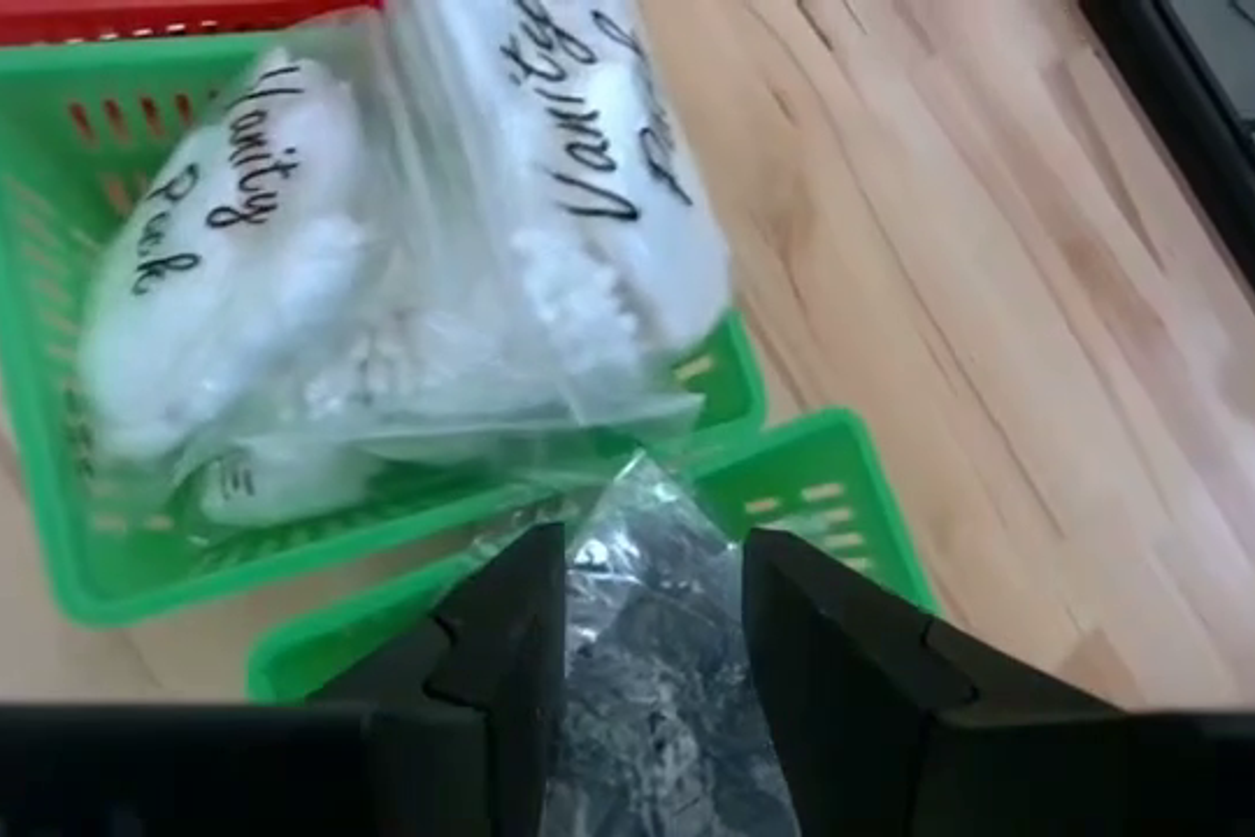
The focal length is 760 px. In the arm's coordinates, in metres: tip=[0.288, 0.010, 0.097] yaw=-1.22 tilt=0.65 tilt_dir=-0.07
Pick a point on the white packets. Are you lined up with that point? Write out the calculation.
White packets: at (398, 210)
Spot straight below the gripper: (503, 573)
Gap right in the picture ≈ -0.038 m
Gap up in the picture ≈ 0.059 m
Picture right, in the arm's axes = (cos(yaw), sin(yaw)) = (cos(-1.22), sin(-1.22)) = (0.344, -0.939)
Picture up, in the arm's axes = (-sin(yaw), cos(yaw)) = (0.939, 0.344)
Move = gap right × picture right + gap up × picture up = -0.038 × (0.344, -0.939) + 0.059 × (0.939, 0.344) = (0.042, 0.056) m
New position = tip + move = (0.288, 0.010) + (0.042, 0.056) = (0.330, 0.066) m
Length of the move = √(0.042² + 0.056²) = 0.070 m
Lined up (within 0.02 m)? 0.070 ≥ 0.02, so no
